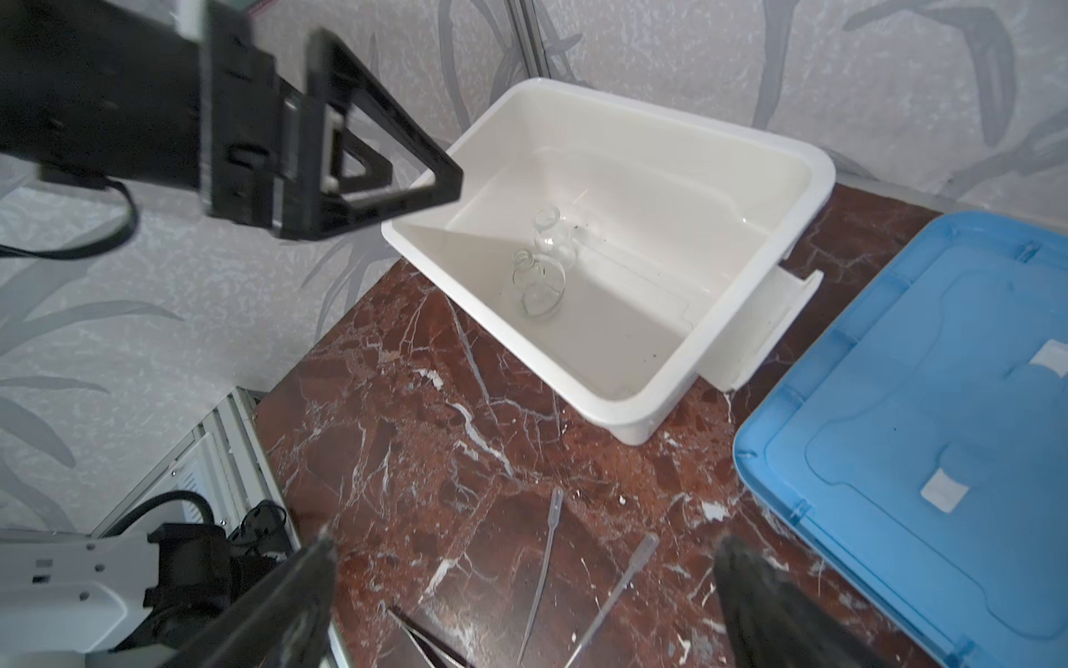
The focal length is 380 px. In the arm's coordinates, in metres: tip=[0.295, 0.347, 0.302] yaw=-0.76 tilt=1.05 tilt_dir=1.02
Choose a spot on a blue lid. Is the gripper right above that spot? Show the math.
Blue lid: pixel (903, 446)
Where the gripper would land: (630, 572)
Gap right in the picture ~ 0.227 m
Gap up in the picture ~ 0.079 m
Picture right, in the arm's axes = (cos(yaw), sin(yaw)) = (cos(-0.76), sin(-0.76)) = (0.725, -0.689)
Picture up, in the arm's axes = (-sin(yaw), cos(yaw)) = (0.689, 0.725)
Move = gap right * picture right + gap up * picture up = 0.227 * (0.725, -0.689) + 0.079 * (0.689, 0.725) = (0.219, -0.099) m
New position = tip + move = (0.295, 0.347) + (0.219, -0.099) = (0.514, 0.248) m
Length of the move = sqrt(0.219**2 + (-0.099)**2) = 0.240 m
Lined up (within 0.02 m)? 0.240 >= 0.02, so no
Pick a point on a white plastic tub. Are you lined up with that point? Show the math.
White plastic tub: pixel (691, 198)
Where the gripper would land: (630, 572)
Gap right in the picture ~ 0.113 m
Gap up in the picture ~ 0.284 m
Picture right, in the arm's axes = (cos(yaw), sin(yaw)) = (cos(-0.76), sin(-0.76)) = (0.725, -0.689)
Picture up, in the arm's axes = (-sin(yaw), cos(yaw)) = (0.689, 0.725)
Move = gap right * picture right + gap up * picture up = 0.113 * (0.725, -0.689) + 0.284 * (0.689, 0.725) = (0.278, 0.128) m
New position = tip + move = (0.295, 0.347) + (0.278, 0.128) = (0.573, 0.475) m
Length of the move = sqrt(0.278**2 + 0.128**2) = 0.306 m
Lined up (within 0.02 m)? 0.306 >= 0.02, so no
